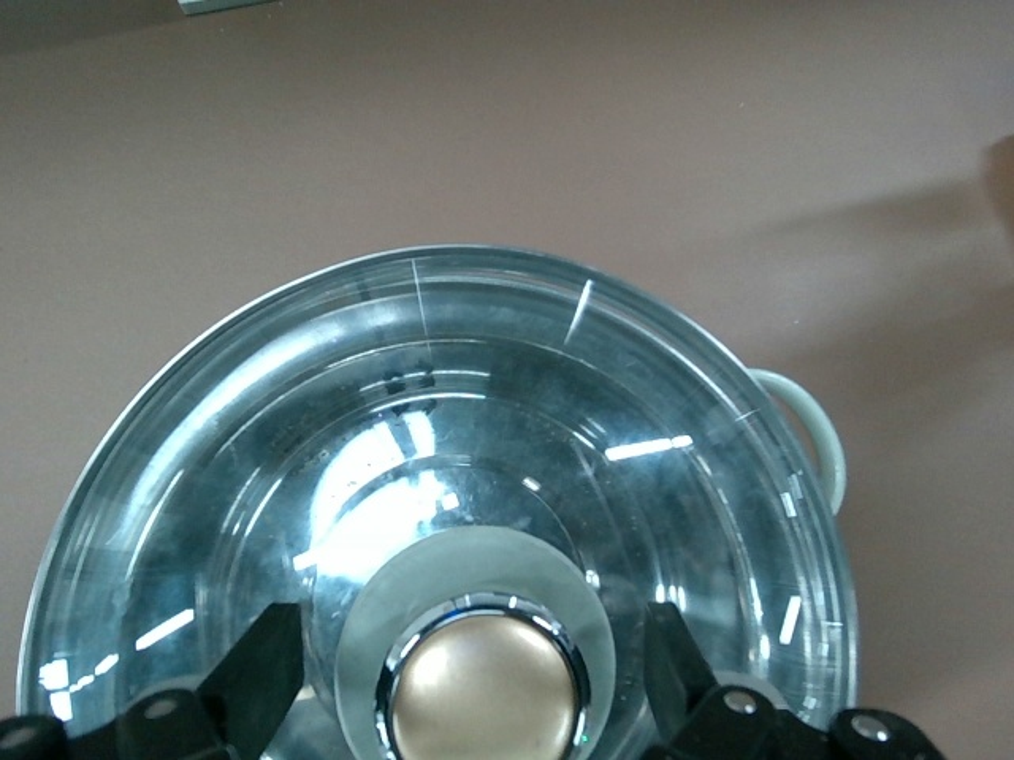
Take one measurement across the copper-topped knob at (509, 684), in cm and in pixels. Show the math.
Real size ≈ 4.2 cm
Endpoints: (392, 684), (575, 684)
Size in pixels = 575 - 392 = 183 px
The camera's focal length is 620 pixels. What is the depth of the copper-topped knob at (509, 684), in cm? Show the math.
Distance from the camera = focal length × real size / size in pixels = 620 × 4.2 / 183 = 14.2 cm
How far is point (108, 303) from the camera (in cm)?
31.9
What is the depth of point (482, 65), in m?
0.37
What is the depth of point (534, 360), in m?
0.20
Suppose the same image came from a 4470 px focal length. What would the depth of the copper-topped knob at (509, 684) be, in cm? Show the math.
Distance from the camera = focal length × real size / size in pixels = 4470 × 4.2 / 183 = 102.6 cm
